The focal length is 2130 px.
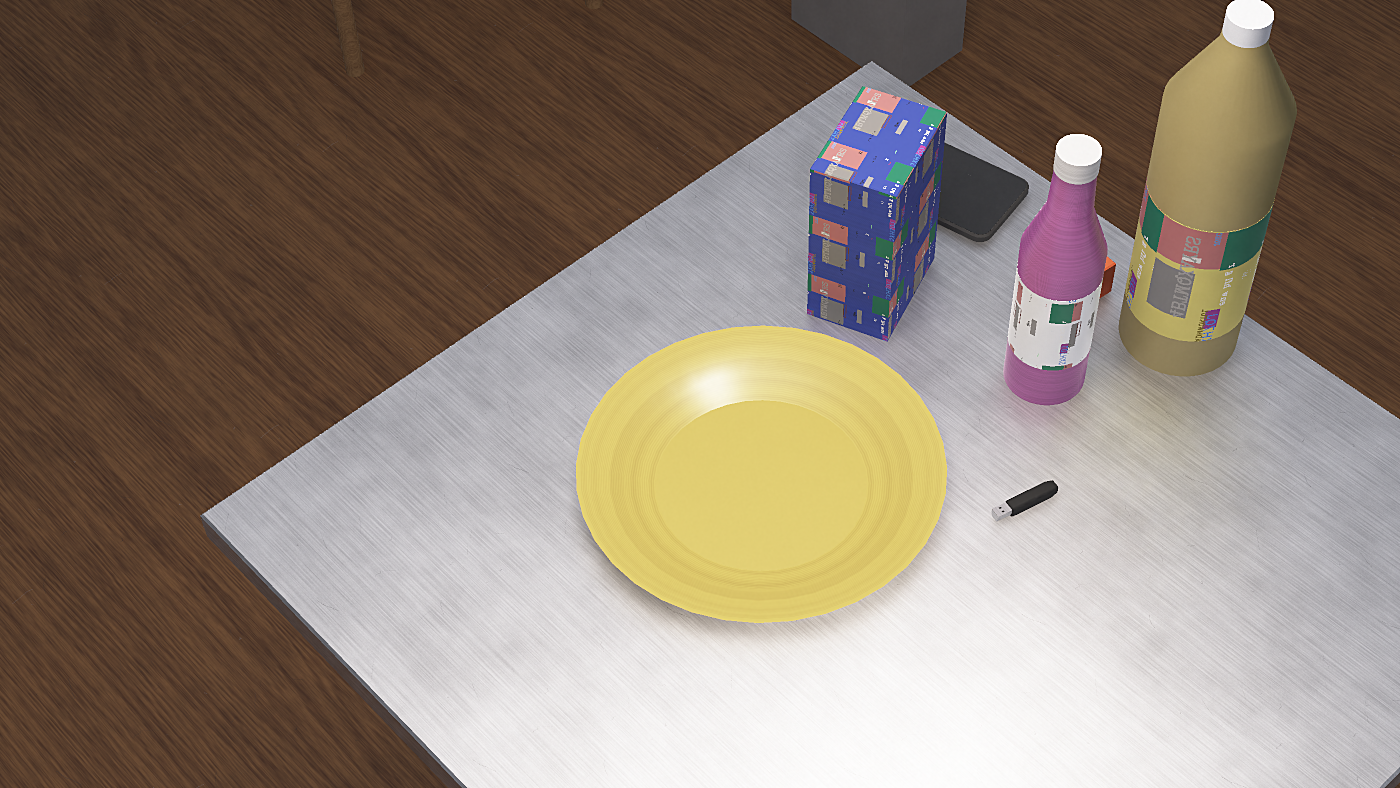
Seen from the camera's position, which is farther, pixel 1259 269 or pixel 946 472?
pixel 1259 269

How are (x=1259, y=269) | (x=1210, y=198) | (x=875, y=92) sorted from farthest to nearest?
1. (x=1259, y=269)
2. (x=875, y=92)
3. (x=1210, y=198)

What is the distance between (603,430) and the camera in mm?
1528

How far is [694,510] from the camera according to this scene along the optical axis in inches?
59.08

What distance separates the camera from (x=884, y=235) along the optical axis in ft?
4.96

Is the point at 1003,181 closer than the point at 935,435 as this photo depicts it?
No

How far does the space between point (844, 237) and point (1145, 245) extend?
8.38 inches

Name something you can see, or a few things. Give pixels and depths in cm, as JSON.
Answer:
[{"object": "box", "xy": [874, 212], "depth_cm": 150.0}, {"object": "plate", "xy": [761, 474], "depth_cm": 151.9}]

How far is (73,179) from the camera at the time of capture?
3047 millimetres

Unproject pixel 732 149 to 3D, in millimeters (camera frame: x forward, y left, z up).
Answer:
(3051, -47, 351)

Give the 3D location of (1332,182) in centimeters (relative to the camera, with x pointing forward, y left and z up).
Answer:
(297.9, -88.5, 29.6)

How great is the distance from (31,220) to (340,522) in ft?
5.50

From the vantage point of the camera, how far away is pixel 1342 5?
3.21m

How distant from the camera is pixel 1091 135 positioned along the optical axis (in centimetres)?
305.0

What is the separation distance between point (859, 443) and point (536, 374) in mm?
248

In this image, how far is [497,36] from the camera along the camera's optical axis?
10.550 feet

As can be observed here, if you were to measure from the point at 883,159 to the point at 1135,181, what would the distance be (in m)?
1.57

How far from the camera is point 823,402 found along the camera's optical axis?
5.103ft
